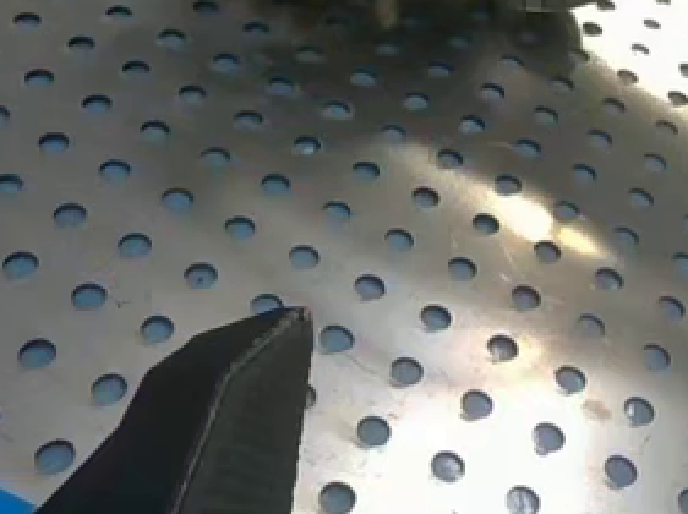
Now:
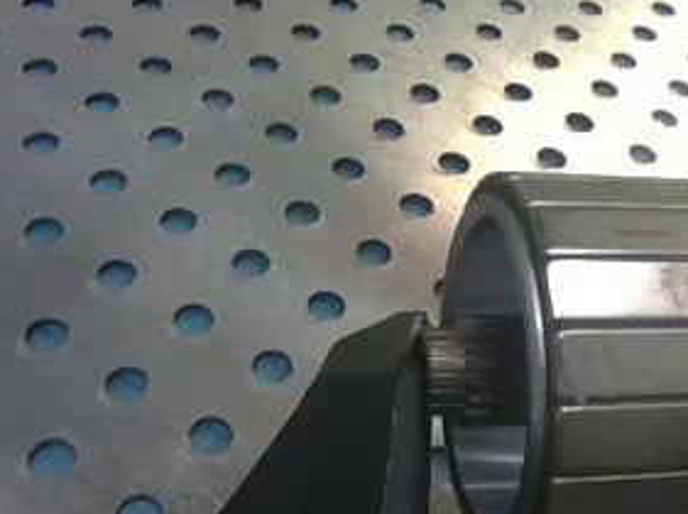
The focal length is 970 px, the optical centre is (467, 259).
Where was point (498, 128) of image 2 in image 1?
out of view
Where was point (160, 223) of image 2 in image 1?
[106, 10]
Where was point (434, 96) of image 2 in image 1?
out of view
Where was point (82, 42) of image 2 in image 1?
out of view
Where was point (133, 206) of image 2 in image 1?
[86, 1]
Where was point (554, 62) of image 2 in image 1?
out of view
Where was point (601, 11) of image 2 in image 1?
out of view
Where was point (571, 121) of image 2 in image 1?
out of view
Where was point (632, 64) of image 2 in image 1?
out of view
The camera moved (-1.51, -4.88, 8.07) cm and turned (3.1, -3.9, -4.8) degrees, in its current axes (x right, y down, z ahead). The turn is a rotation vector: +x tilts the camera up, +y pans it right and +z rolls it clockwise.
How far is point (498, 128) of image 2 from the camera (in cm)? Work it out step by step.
Same point in image 1: out of view, so can't triangulate
Estimated depth ≈ 20.4 cm
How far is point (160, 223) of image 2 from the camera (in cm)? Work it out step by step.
Same point in image 1: (106, 10)
Lens distortion: small
Without the rotation = (106, 10) rotated by (-3.1, 3.9, 4.8) degrees = (202, 44)
Disparity in y = 44 - 223 = -179 px
Pixels from centre = 44 - 259 = -215 px
Depth = (focal length · move down - pixels from centre · move ahead) / disparity = (970 · (-4.88) - (-215) · 8.07) / (-179) = (-4733.6 - (-1735.05)) / (-179) = -2998.55 / (-179) = 16.8 cm
